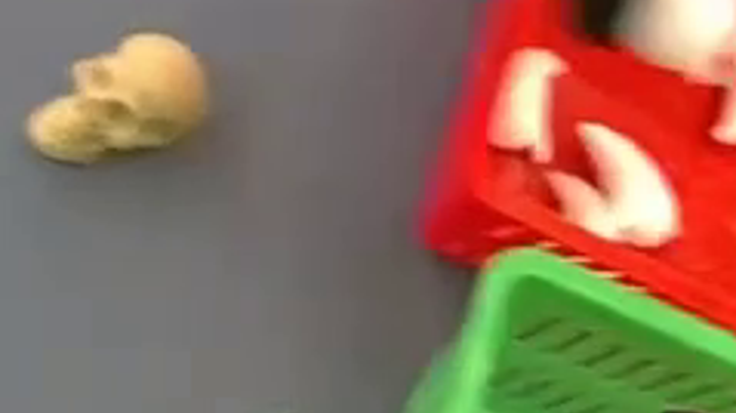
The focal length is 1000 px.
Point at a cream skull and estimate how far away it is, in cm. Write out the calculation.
Pixel: (118, 97)
Edge pixels: (28, 115), (206, 79)
Apparent span = sqrt((206 - 28)^2 + (115 - 79)^2) = 182 px
Physical span: about 3.5 cm
Distance = focal length * physical span / apparent span = 1000 * 3.5 / 182 = 19.2 cm
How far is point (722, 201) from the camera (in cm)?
25.1
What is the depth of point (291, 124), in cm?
21.5
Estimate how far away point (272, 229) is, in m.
0.21
